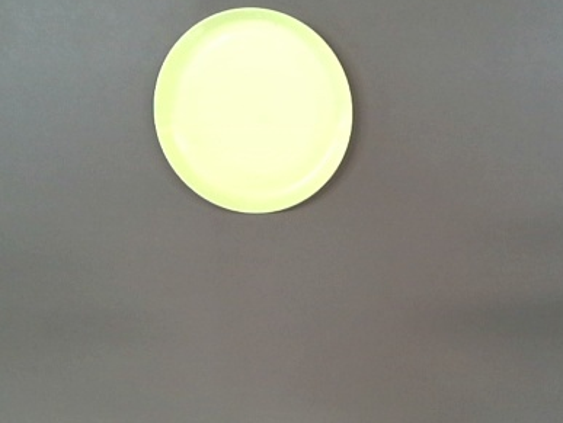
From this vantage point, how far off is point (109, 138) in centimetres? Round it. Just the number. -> 57
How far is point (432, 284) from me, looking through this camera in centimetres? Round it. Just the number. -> 57
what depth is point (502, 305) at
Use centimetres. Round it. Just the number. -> 57
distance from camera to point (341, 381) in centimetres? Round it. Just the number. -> 60
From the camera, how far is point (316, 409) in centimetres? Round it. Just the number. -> 61
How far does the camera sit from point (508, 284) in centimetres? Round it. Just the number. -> 56
